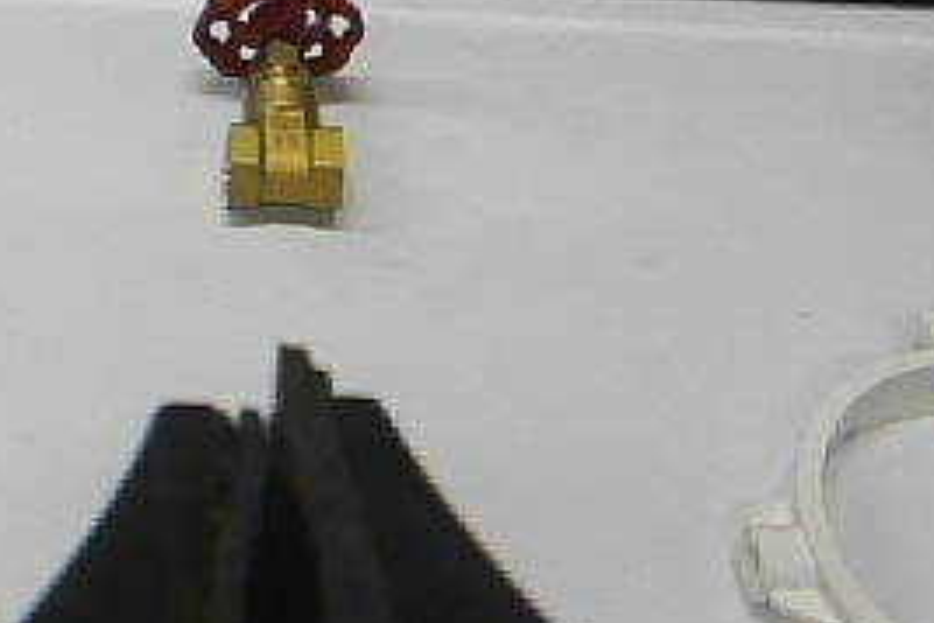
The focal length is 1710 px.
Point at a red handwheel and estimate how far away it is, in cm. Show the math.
Pixel: (264, 5)
Opposite edges: (201, 19), (362, 19)
Span in the image = 362 - 201 = 161 px
Real span ≈ 5.0 cm
Distance = focal length × real span / span in the image = 1710 × 5.0 / 161 = 53.1 cm
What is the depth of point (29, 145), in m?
0.52
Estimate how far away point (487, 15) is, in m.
0.59
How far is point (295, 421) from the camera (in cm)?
11.6
